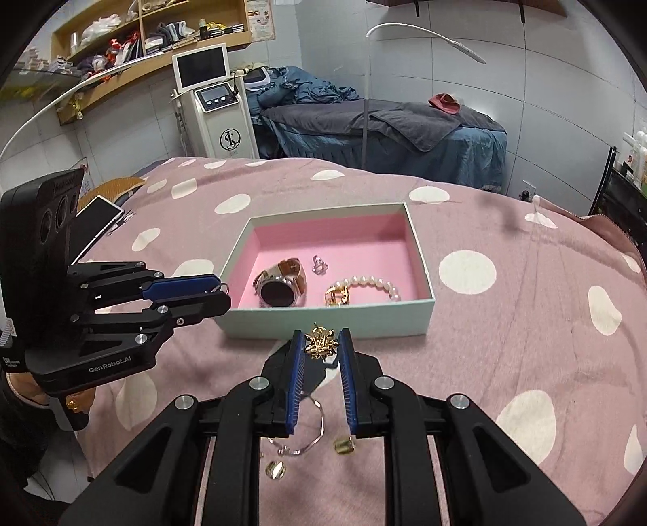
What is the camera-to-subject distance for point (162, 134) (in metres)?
1.35

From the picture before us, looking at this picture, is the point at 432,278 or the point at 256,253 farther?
the point at 256,253

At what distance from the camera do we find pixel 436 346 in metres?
0.19

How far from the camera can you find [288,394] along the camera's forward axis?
0.233 ft

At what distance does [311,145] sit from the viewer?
120.6 centimetres

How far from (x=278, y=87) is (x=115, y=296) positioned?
6.281 feet

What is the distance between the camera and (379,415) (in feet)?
0.21

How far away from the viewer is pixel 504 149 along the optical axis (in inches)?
29.23

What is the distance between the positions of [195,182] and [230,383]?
0.50 metres

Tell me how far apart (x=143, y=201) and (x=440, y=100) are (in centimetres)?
101.7

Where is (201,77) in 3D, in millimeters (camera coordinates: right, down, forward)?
(-755, -1206, 1034)

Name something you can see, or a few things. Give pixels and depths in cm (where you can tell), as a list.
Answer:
- phone (97,227)
- open box (324,320): 19.8 cm
- silver bangle (313,429)
- pearl bracelet (371,283)
- small clear ring (320,265)
- machine (218,109): 110.4 cm

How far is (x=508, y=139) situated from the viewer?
0.86m

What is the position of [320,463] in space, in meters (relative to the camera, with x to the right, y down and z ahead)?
(-0.002, 0.135, 0.138)

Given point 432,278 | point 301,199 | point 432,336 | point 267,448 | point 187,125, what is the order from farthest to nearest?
point 187,125 → point 301,199 → point 432,278 → point 432,336 → point 267,448

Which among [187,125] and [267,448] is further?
[187,125]

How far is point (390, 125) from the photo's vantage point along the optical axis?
2.351ft

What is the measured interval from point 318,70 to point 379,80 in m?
0.92
